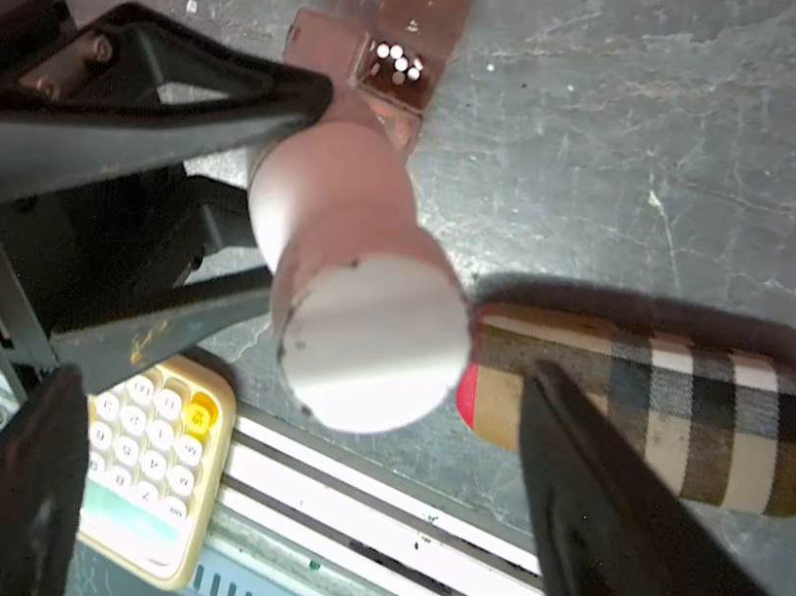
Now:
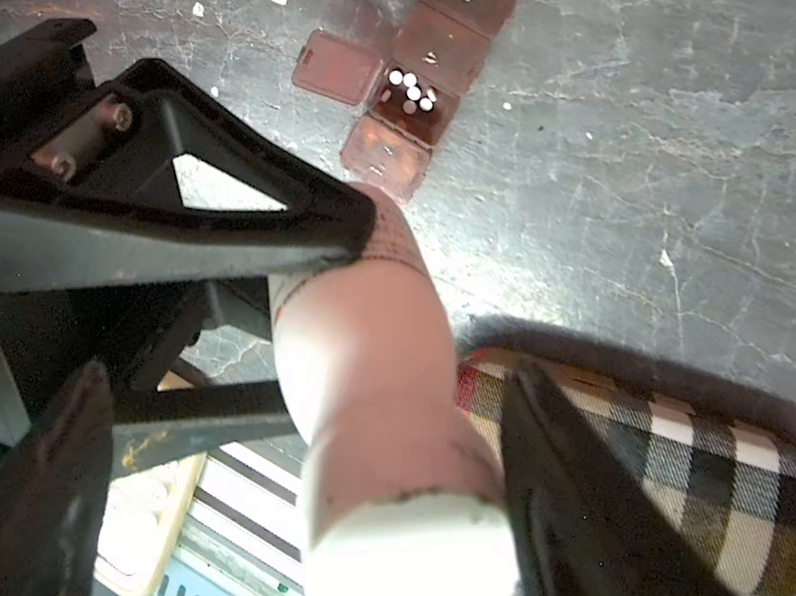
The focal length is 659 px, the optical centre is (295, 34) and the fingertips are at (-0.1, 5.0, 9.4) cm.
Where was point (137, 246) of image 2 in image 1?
[118, 139]
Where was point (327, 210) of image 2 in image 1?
[289, 89]
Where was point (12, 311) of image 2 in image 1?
[18, 235]
